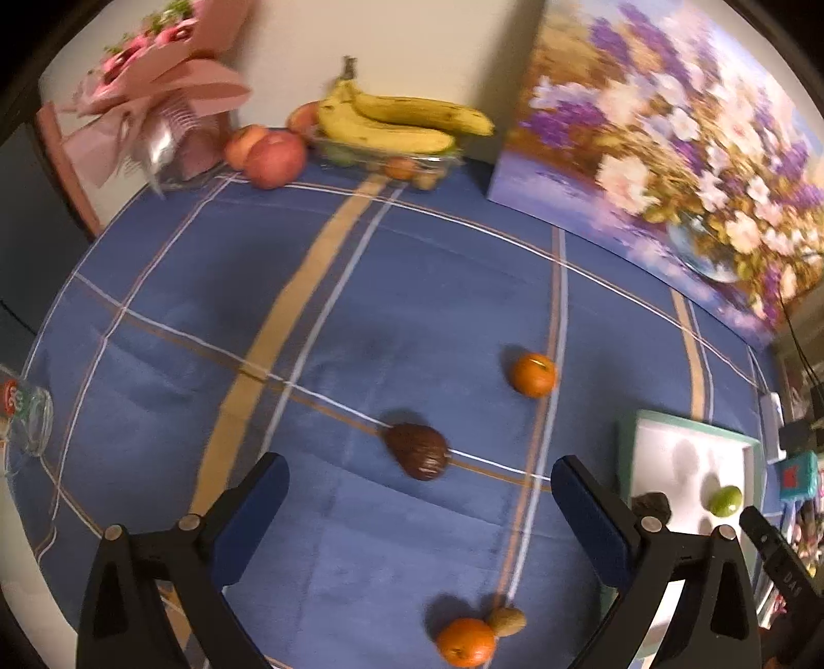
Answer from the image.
narrower than 20 mm, the wrinkled dark brown fruit at (418, 449)? Yes or no?

No

